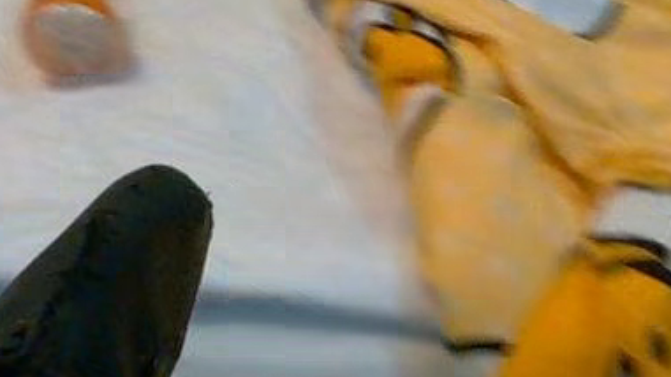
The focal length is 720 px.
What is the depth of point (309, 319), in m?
0.330
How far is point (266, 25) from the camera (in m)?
0.518
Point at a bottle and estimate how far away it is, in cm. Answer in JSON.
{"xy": [74, 36], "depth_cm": 42.9}
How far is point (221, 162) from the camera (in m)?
0.398
